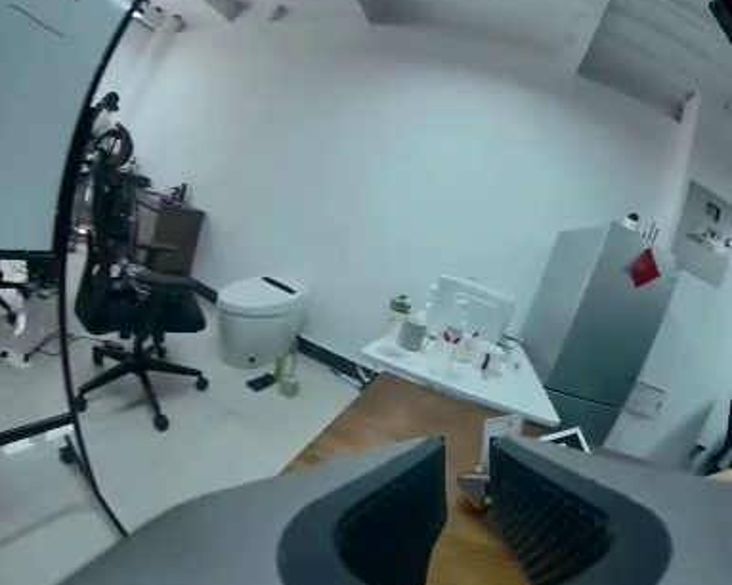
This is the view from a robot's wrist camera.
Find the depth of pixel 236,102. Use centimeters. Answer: 256.3
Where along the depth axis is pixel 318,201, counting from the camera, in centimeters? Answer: 219.4
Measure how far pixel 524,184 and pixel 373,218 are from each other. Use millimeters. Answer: 1043
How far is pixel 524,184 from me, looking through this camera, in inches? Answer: 62.7
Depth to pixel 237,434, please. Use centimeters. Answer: 151.3
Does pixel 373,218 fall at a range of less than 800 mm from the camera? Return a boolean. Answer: false
